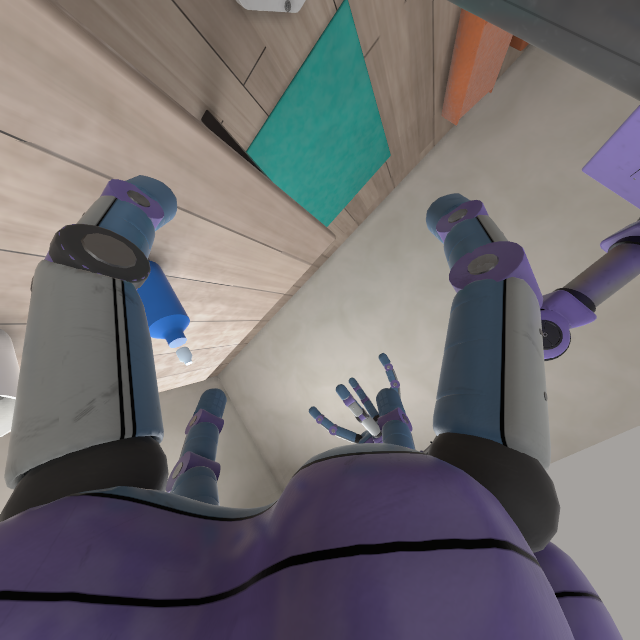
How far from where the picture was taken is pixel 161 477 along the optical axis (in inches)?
1.93

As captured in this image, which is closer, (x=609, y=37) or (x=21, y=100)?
(x=21, y=100)

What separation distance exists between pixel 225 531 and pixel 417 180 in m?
2.64

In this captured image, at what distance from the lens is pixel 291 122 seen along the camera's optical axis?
1168mm

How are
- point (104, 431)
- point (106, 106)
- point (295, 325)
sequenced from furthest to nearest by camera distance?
point (295, 325) → point (106, 106) → point (104, 431)

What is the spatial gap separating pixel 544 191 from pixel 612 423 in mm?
1710

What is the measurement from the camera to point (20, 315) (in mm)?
379

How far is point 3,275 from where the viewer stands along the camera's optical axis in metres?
0.33

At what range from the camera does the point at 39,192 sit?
283 mm

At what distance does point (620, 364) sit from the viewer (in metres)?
1.60

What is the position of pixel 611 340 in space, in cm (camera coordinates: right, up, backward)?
(199.9, -14.1, -161.5)

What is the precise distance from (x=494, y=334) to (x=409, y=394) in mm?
2377

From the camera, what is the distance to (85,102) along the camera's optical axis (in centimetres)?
25.0

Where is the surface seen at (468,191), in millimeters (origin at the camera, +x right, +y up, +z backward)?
(1246, 1079, -1977)

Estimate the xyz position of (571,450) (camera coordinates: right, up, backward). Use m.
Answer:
(1.824, -0.946, -1.708)

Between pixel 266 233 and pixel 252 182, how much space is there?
136 millimetres

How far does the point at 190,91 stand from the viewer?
874mm

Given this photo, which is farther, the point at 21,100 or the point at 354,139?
the point at 354,139

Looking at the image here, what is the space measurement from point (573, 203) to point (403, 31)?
5.310ft

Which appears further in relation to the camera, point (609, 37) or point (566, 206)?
point (566, 206)

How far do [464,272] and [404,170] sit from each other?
8.261ft

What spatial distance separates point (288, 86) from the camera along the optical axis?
3.423 feet

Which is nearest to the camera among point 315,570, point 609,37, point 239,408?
point 315,570
